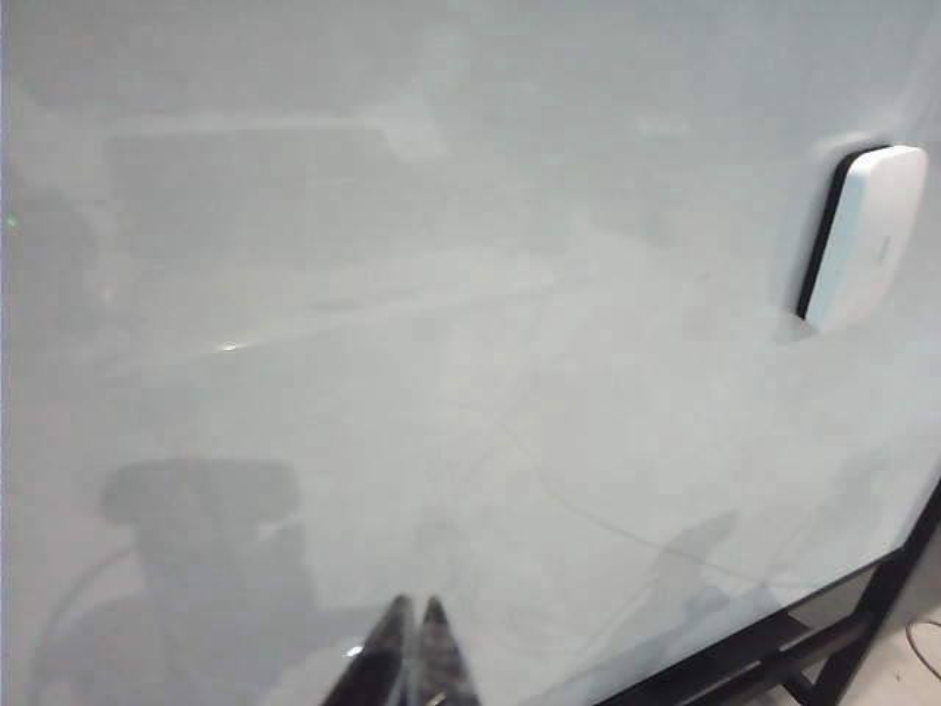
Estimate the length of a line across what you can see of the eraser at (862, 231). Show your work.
Actual span ≈ 13.2 cm
Endpoints: (835, 329), (888, 144)
Span in pixels = sqrt((888 - 835)^2 + (329 - 144)^2) = 192 px
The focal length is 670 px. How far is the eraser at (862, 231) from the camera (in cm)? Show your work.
Distance = focal length * actual span / span in pixels = 670 * 13.2 / 192 = 46.1 cm
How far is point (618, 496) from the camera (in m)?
0.468
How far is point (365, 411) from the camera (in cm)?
33.8
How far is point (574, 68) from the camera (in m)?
0.300
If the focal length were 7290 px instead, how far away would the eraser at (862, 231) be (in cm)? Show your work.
Distance = focal length * actual span / span in pixels = 7290 * 13.2 / 192 = 501.2 cm
